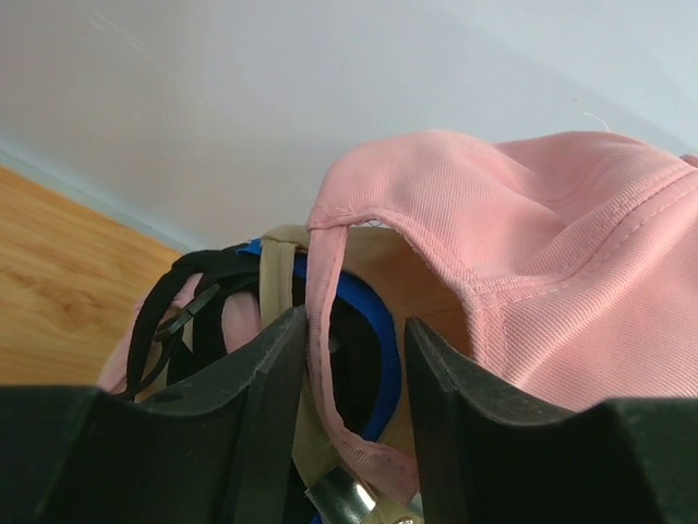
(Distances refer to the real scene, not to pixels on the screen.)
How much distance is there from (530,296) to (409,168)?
0.062m

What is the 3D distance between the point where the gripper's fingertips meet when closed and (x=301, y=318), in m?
0.023

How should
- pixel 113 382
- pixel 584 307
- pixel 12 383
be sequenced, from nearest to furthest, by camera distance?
1. pixel 584 307
2. pixel 113 382
3. pixel 12 383

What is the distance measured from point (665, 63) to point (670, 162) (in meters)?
0.545

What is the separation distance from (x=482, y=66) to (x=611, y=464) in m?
0.572

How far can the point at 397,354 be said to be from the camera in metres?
0.158

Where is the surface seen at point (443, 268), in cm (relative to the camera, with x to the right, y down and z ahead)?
(2.6, 0.1, 12.9)

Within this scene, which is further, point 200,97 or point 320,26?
point 200,97

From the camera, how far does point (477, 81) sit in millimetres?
541

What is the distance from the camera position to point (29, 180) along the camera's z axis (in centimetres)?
54.0

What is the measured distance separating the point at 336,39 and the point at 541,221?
0.405 metres

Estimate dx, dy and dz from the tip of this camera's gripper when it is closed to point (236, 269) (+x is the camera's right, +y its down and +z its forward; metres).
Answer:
(-0.049, -0.017, 0.028)

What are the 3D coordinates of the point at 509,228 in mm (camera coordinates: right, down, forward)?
(54, -13, 148)

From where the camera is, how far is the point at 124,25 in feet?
1.398

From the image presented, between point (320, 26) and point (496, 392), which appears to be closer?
point (496, 392)

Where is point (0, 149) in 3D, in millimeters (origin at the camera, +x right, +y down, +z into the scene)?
(-444, -146, 525)

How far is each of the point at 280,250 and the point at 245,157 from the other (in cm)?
45.5

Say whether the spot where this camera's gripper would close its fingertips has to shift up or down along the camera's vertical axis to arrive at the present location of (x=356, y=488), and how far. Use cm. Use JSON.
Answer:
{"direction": "down", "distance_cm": 5.8}

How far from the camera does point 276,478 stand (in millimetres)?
96

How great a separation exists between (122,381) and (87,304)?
457 millimetres

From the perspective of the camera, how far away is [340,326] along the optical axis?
0.164 m

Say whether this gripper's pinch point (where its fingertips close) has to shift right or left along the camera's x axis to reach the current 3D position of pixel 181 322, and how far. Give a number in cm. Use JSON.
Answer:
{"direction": "left", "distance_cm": 6.6}

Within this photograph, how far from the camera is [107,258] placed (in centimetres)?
59.5

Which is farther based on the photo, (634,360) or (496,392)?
(634,360)

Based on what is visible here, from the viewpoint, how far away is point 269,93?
1.693 ft

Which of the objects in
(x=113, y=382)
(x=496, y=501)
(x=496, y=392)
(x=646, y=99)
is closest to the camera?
(x=496, y=501)

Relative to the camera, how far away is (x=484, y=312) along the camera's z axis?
0.123m
